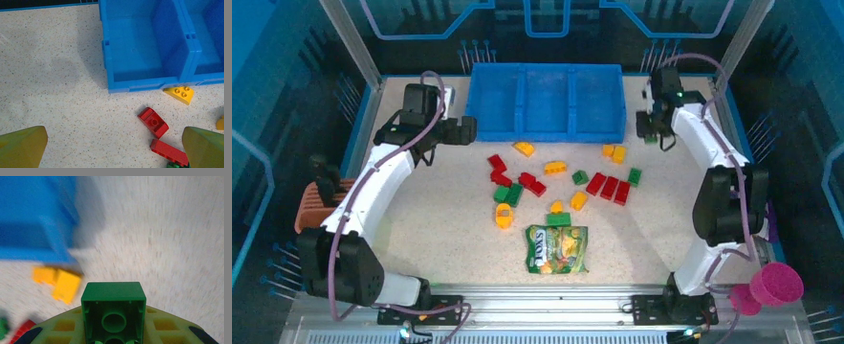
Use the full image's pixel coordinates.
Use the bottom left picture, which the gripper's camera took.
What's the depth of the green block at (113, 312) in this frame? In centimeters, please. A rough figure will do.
~7cm.
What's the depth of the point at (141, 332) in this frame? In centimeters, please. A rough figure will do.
~6cm.
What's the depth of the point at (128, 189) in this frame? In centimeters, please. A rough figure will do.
~22cm.
